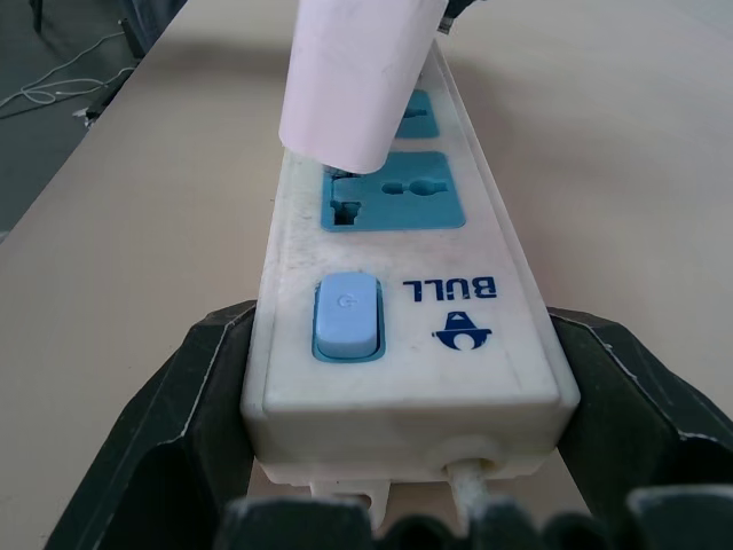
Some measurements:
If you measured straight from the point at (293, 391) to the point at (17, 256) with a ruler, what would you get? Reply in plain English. A straight line from the point at (293, 391) to the point at (17, 256) would be 12.7 cm long.
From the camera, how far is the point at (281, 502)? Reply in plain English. The camera sees the point at (281, 502) at a depth of 5.1 cm.
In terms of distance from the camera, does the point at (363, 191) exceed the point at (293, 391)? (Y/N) Y.
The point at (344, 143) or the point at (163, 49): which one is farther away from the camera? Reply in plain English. Comparing the point at (163, 49) and the point at (344, 143), the more distant object is the point at (163, 49).
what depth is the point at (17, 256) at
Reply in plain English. The estimated depth of the point at (17, 256) from the camera is 14.5 cm.
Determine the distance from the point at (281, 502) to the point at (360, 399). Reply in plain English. A straight line from the point at (281, 502) to the point at (360, 399) would be 2.3 cm long.
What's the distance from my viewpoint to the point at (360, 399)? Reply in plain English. The camera is separated from the point at (360, 399) by 7.2 cm.
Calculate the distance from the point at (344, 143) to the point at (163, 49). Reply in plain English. The distance separating the point at (344, 143) and the point at (163, 49) is roughly 23.2 cm.
